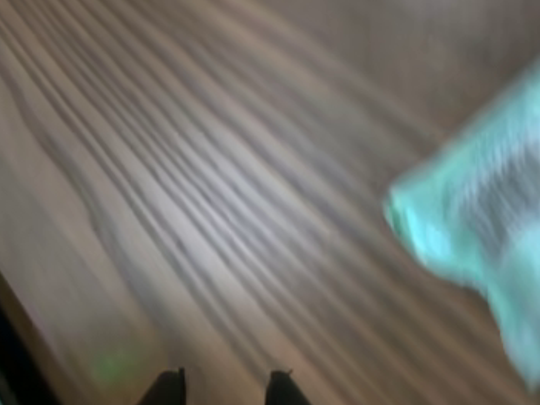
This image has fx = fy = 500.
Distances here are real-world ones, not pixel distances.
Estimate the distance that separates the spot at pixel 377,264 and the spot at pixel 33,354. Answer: approx. 21.2 centimeters
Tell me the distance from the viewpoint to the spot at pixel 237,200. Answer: approx. 16.8 centimeters
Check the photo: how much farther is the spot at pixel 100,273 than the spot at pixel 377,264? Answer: approx. 7.7 centimeters
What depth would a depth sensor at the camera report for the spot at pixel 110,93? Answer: approx. 20.3 centimeters
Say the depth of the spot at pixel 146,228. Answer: approx. 19.7 centimeters
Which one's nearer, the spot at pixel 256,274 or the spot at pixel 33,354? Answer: the spot at pixel 256,274
